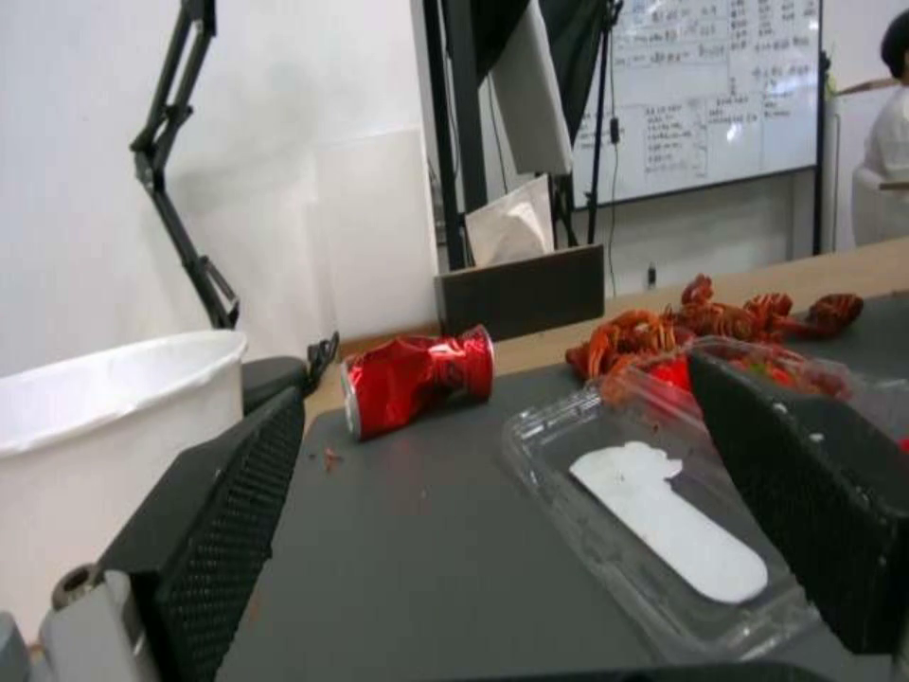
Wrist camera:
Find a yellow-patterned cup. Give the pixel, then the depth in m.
yellow-patterned cup not found
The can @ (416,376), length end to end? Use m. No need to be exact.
0.14
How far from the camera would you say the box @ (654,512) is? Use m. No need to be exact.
0.25
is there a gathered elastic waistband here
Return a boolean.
false
